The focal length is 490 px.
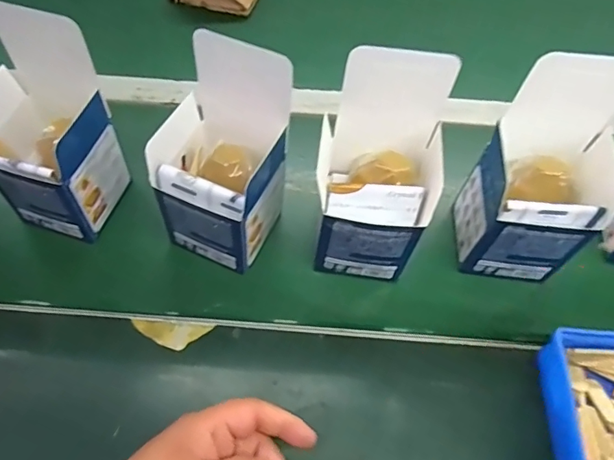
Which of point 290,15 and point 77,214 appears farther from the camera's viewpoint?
point 290,15

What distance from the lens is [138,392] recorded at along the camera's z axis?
0.393 meters

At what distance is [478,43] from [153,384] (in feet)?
2.391

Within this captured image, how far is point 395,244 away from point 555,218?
126mm

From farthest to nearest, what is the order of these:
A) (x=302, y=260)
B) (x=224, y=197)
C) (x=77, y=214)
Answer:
(x=302, y=260)
(x=77, y=214)
(x=224, y=197)

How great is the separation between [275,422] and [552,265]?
0.907ft

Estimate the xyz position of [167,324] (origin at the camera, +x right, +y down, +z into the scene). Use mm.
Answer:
(-121, 82, 412)

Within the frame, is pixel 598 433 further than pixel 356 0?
No

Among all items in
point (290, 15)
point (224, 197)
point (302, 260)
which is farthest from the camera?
point (290, 15)

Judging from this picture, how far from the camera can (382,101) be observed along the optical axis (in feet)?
1.249

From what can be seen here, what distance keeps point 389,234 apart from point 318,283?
0.148m

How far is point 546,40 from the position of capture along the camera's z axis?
806 mm

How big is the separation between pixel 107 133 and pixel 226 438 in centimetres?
27.9

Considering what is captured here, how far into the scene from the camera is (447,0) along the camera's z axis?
0.772 m

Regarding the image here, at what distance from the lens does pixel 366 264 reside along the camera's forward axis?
437mm

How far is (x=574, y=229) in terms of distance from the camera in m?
0.403

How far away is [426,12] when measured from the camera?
0.786m

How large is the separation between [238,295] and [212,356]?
0.125 meters

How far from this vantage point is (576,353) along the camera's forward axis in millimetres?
414

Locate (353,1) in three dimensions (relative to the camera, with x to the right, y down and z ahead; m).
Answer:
(0.072, -0.358, 0.767)

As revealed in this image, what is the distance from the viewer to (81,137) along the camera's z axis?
1.266ft

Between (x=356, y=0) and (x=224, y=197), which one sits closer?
(x=224, y=197)

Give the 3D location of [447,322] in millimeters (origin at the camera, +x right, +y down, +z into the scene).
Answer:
(147, 98, 522)
